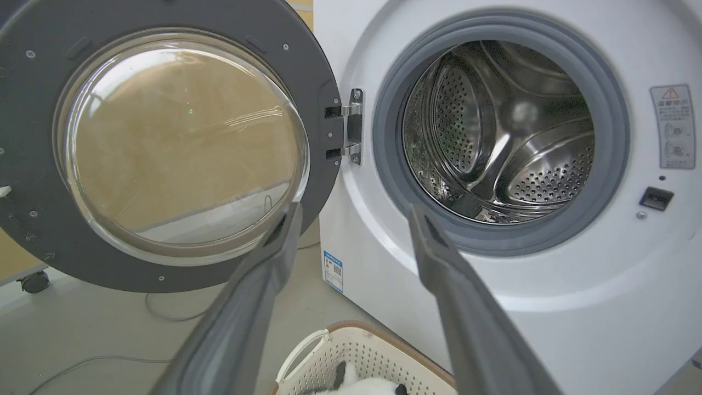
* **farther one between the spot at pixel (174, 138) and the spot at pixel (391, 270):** the spot at pixel (391, 270)
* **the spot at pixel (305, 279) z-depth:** 82.4 cm
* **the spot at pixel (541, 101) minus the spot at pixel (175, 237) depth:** 23.0 cm
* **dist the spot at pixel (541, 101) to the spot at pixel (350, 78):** 46.0 cm
